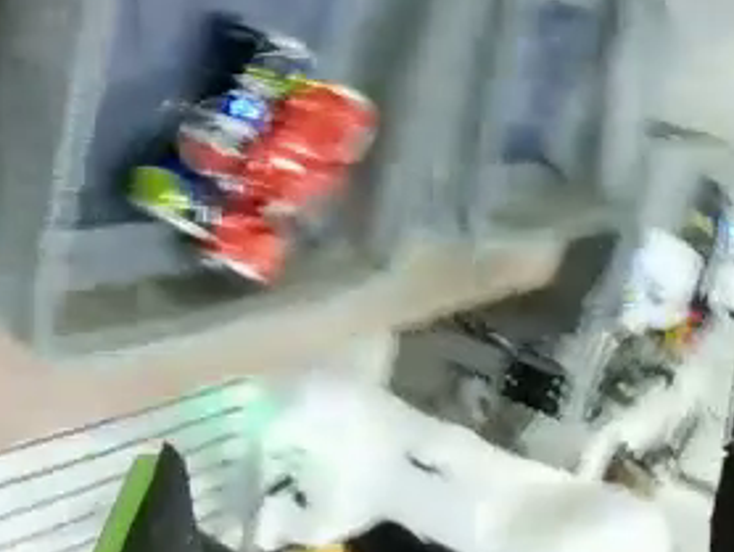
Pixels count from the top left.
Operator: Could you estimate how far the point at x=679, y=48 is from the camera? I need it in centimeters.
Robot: 334.9cm
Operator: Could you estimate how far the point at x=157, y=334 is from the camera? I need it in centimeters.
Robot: 44.2cm
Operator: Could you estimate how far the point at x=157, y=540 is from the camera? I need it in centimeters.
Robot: 12.7cm
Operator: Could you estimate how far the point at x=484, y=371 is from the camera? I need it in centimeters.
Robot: 213.6cm
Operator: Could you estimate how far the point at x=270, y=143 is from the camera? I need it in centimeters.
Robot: 52.8cm
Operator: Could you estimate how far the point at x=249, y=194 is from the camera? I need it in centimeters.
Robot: 52.3cm
